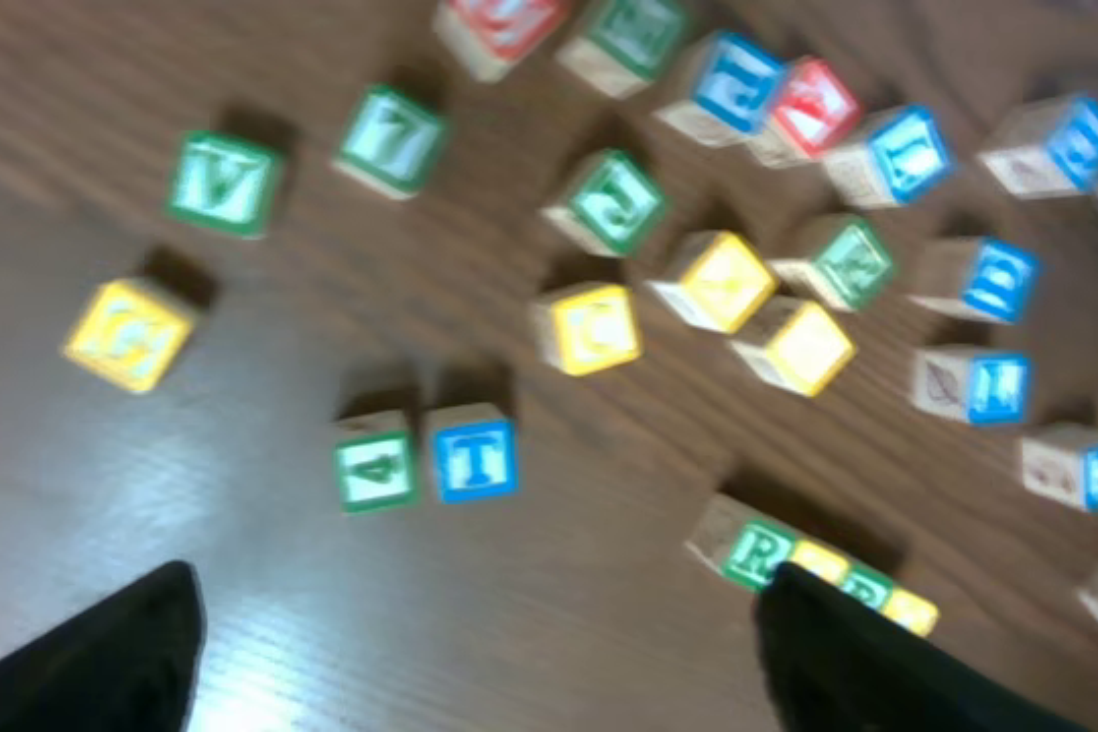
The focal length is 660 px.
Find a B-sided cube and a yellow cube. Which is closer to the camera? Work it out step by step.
B-sided cube: at (716, 285), depth ≈ 26.6 cm
Yellow cube: at (129, 336), depth ≈ 22.9 cm
Depths: 22.9 < 26.6
Closer: yellow cube
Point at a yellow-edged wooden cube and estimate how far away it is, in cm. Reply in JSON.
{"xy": [791, 344], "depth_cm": 27.7}
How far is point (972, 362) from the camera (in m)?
0.296
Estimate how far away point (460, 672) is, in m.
0.310
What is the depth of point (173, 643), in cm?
8.9
